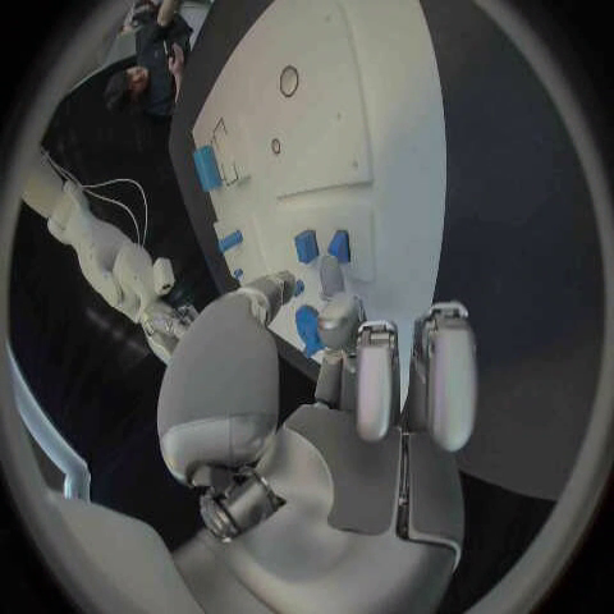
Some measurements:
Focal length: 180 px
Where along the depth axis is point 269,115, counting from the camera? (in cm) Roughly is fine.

13 centimetres.

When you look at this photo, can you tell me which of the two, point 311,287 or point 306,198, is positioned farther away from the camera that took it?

Point 311,287 is further away.

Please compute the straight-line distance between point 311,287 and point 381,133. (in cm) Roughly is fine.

Around 16 centimetres.

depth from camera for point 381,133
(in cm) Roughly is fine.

9 centimetres, roughly.

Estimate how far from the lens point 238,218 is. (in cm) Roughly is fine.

The camera is 26 centimetres from point 238,218.

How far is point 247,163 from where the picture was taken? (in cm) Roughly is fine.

Close to 18 centimetres.

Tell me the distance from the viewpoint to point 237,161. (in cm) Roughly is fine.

Around 18 centimetres.

